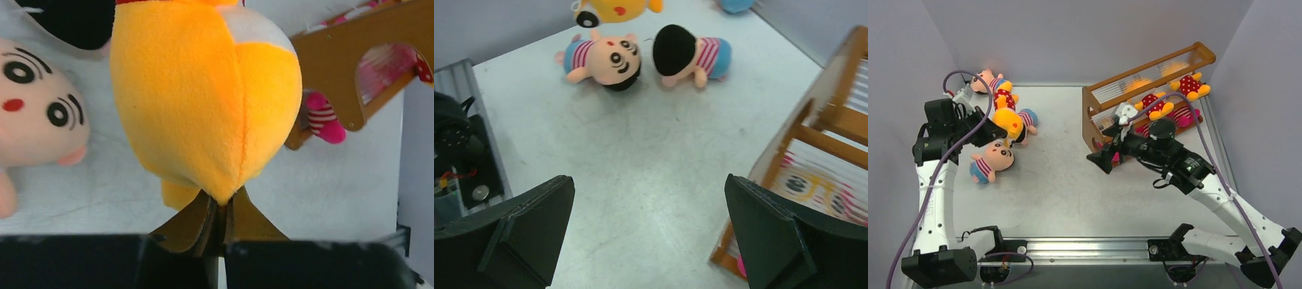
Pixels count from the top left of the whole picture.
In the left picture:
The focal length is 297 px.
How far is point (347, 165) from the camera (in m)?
0.688
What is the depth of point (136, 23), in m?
0.110
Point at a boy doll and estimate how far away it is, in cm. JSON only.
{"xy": [33, 114], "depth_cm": 24.7}
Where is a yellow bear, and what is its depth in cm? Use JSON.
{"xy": [203, 92], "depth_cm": 10.3}
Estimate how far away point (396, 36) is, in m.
0.318
